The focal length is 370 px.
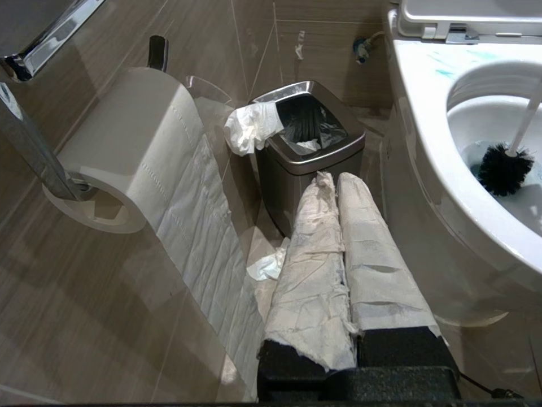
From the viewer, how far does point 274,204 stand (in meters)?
0.823

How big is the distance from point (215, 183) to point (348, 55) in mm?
892

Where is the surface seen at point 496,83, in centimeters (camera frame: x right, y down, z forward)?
(39.5, -21.0, 61.0)

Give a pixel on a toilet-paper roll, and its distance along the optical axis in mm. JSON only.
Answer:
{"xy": [129, 147], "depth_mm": 228}

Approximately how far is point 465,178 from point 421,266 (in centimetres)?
34.9

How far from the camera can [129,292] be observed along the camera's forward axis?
15.29 inches

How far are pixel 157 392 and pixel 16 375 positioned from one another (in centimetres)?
23.7

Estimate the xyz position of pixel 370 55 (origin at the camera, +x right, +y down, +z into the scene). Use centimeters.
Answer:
(29.5, -43.7, 106.3)

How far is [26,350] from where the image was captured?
0.269m

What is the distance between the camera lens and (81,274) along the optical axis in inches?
12.49

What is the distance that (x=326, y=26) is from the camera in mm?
1012

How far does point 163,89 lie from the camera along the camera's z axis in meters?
0.258

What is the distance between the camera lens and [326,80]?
3.749 ft

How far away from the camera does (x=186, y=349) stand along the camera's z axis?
0.541 m

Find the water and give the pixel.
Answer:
[538, 194]

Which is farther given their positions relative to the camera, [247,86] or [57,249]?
[247,86]

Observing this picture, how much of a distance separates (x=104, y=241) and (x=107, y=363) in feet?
0.403

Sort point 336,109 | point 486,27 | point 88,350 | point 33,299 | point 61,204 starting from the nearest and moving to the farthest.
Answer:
point 61,204
point 33,299
point 88,350
point 486,27
point 336,109

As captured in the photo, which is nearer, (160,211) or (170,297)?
(160,211)
